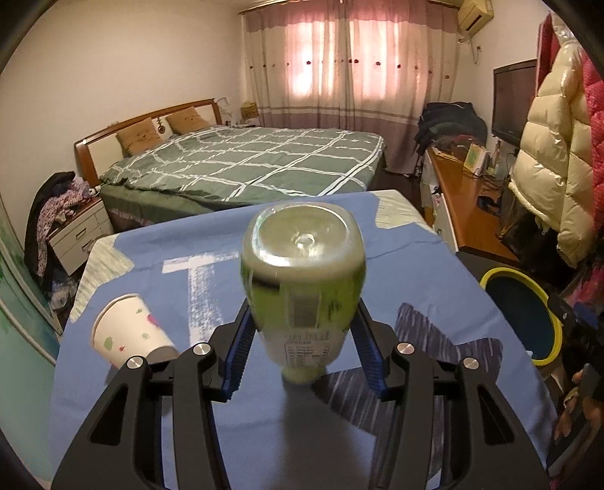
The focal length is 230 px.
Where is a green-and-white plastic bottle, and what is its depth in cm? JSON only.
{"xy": [304, 286], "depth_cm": 7.7}
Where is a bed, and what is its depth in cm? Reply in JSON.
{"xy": [245, 166], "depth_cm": 123.2}
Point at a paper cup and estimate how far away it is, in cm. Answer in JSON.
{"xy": [126, 335], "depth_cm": 15.2}
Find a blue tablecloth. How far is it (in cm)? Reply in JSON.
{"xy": [415, 279], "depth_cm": 27.4}
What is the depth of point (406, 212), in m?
0.387
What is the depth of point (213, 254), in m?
0.323
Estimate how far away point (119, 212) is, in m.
1.314
